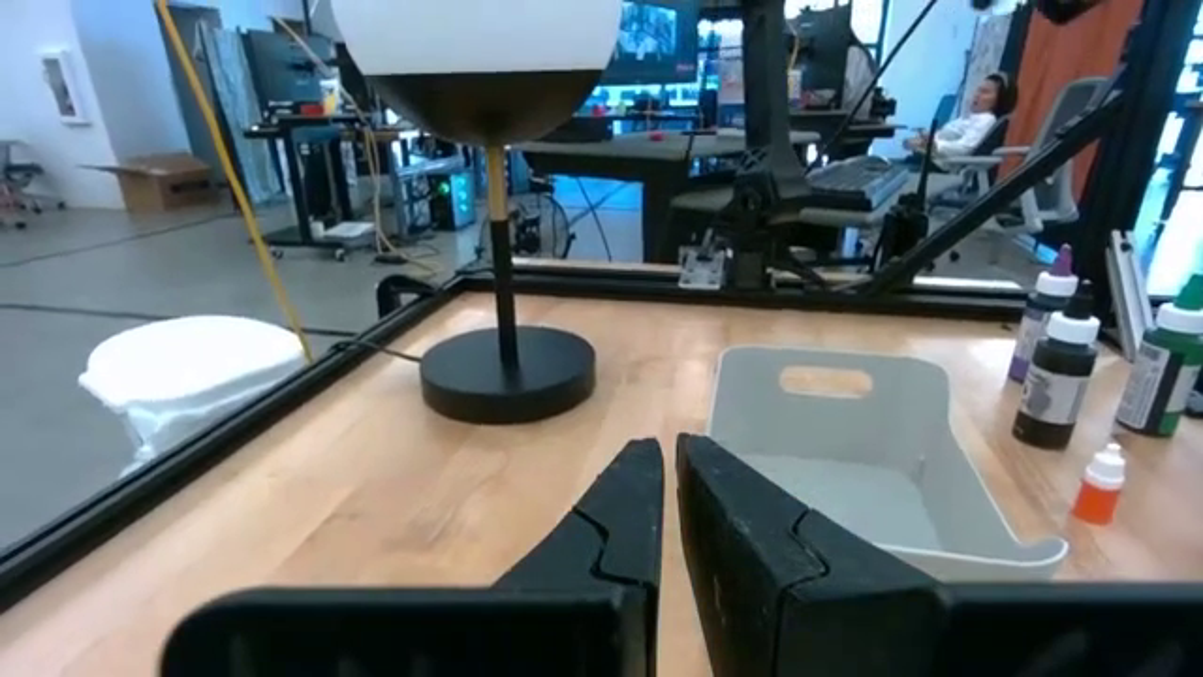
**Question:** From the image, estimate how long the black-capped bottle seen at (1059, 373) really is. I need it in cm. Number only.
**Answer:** 11.8

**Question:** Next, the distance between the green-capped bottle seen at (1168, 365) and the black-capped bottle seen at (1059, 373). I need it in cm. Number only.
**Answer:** 9.4

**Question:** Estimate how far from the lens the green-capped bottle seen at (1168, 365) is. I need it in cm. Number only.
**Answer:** 42.6

